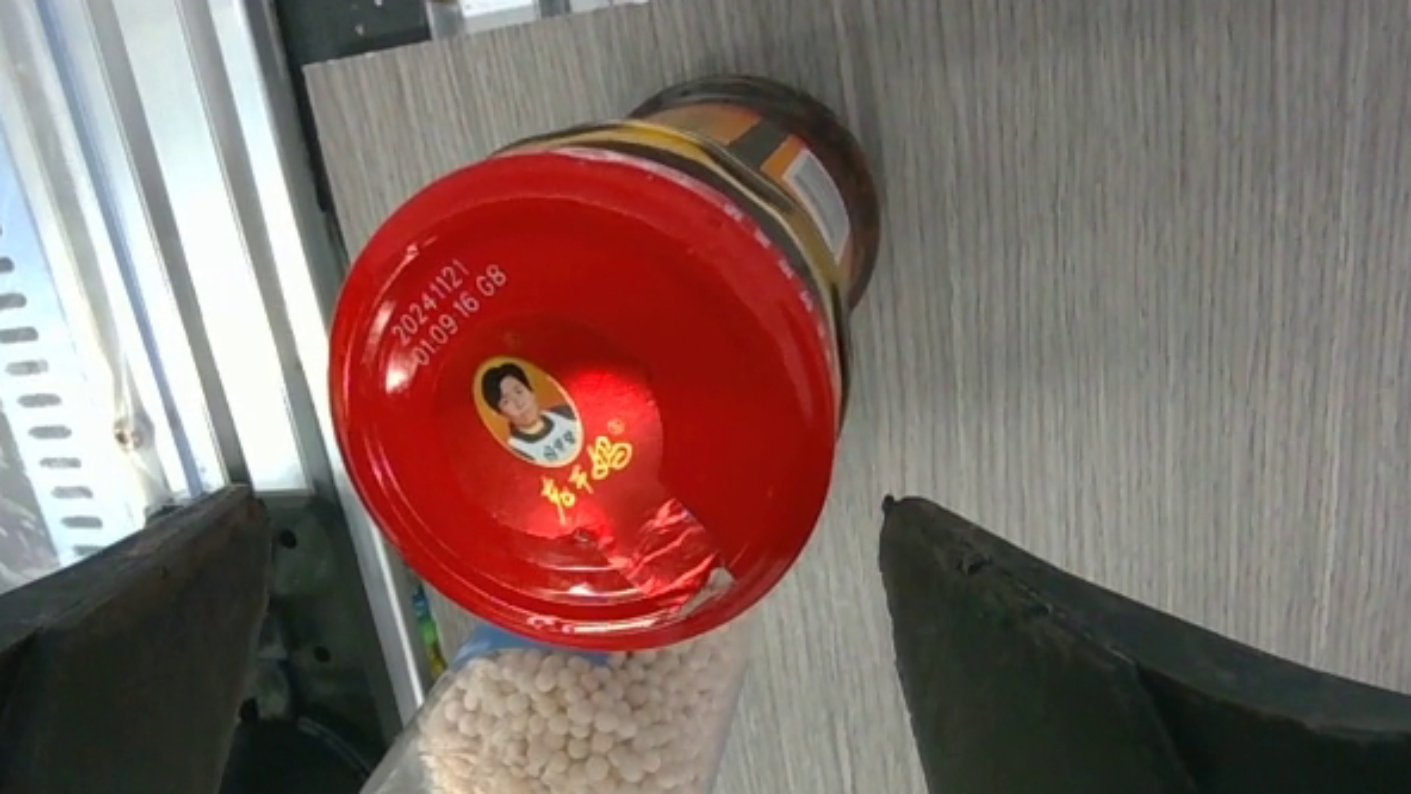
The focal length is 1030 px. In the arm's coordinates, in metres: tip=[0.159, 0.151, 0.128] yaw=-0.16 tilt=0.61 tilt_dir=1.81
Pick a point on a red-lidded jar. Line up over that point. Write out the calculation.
Red-lidded jar: at (592, 335)
Where the gripper would land: (571, 513)
Error right in the picture ≈ 0.008 m
Error up in the picture ≈ 0.032 m
Picture right, in the arm's axes = (cos(yaw), sin(yaw)) = (cos(-0.16), sin(-0.16)) = (0.987, -0.159)
Picture up, in the arm's axes = (-sin(yaw), cos(yaw)) = (0.159, 0.987)
Move = error right · picture right + error up · picture up = 0.008 · (0.987, -0.159) + 0.032 · (0.159, 0.987) = (0.013, 0.030) m
Target = tip + move = (0.159, 0.151) + (0.013, 0.030) = (0.172, 0.181) m
Distance to move = √(0.013² + 0.030²) = 0.033 m
Lined up to begin with (within 0.02 m)? 0.033 ≥ 0.02, so no
